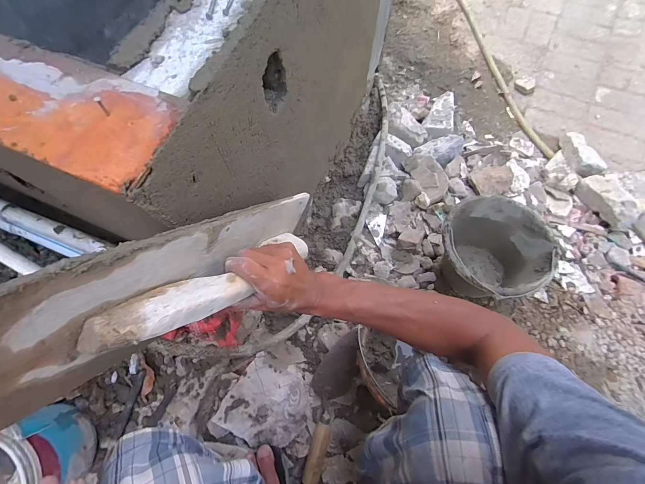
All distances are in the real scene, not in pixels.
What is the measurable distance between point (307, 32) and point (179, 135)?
269 millimetres

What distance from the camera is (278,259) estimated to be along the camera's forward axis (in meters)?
0.386

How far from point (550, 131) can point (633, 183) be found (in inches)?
12.23

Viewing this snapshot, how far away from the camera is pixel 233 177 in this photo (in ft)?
1.286

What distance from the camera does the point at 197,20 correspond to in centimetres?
31.6

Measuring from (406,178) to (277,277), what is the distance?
0.730 meters

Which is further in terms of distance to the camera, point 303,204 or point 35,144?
point 303,204

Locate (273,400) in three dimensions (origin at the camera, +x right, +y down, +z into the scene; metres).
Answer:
(-0.109, 0.348, 0.685)

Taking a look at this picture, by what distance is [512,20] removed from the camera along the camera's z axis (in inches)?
53.09

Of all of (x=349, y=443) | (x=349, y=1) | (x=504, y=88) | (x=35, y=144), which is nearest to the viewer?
(x=35, y=144)

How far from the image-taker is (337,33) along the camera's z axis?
569mm

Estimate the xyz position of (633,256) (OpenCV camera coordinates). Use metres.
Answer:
(0.894, 0.043, 0.942)

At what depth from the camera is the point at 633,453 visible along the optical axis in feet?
0.730

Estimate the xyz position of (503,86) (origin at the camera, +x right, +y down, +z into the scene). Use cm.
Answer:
(69.3, -59.7, 124.7)

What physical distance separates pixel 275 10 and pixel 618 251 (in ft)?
3.693

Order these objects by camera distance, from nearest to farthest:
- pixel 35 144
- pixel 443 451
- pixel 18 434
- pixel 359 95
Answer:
pixel 35 144 < pixel 443 451 < pixel 18 434 < pixel 359 95

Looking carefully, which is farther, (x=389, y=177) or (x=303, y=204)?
(x=389, y=177)

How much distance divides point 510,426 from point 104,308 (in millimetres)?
373

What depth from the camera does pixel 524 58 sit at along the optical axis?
1.287 m

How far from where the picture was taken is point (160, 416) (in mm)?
599

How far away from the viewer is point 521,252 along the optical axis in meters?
0.798

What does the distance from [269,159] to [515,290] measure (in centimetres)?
56.4

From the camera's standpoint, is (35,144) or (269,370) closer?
(35,144)
